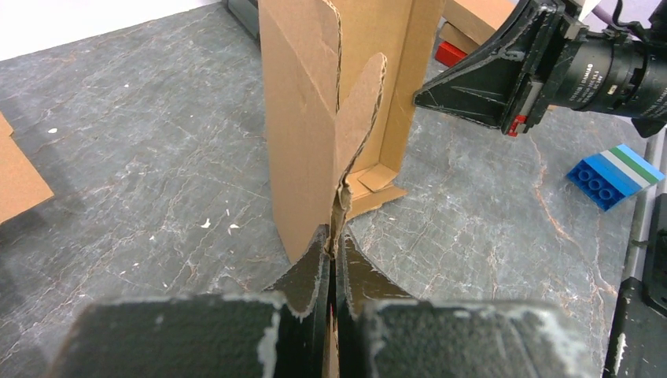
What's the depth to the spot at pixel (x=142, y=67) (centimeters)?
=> 44.1 cm
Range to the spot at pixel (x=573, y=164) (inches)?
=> 18.5 in
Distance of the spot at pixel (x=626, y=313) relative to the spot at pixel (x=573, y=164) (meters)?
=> 0.213 m
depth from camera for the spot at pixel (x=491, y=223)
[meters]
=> 0.375 m
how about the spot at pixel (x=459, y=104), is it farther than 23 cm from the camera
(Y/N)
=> Y
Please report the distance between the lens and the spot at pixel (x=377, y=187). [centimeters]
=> 36.3 cm
